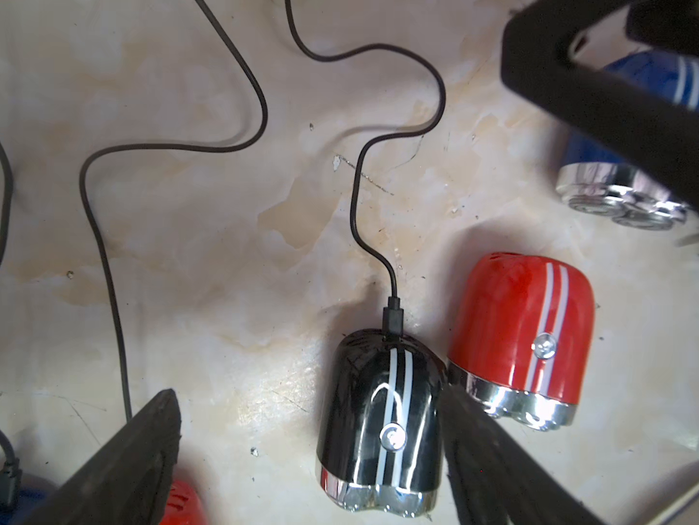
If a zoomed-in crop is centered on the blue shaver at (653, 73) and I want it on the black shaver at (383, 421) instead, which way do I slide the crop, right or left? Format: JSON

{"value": "left"}

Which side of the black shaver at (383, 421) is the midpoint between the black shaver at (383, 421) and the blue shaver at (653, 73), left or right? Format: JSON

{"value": "right"}

